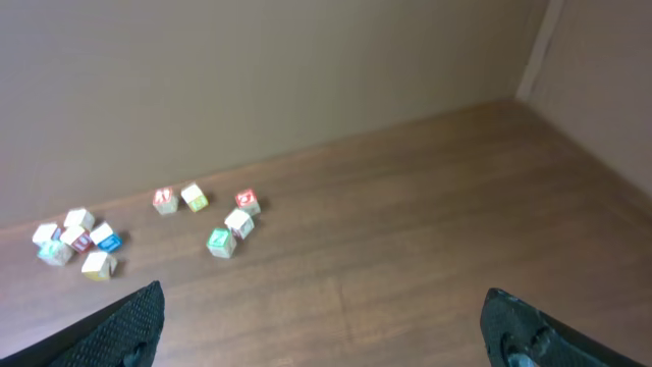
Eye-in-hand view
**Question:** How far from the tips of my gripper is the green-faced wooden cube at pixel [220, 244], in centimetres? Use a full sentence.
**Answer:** The distance separating the green-faced wooden cube at pixel [220, 244] from the fingertips is 42.5 centimetres.

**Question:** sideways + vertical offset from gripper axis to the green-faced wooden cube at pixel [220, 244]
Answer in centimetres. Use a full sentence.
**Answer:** To center the green-faced wooden cube at pixel [220, 244] on the tool axis, the gripper moves 15.4 centimetres to the left and 21.5 centimetres down.

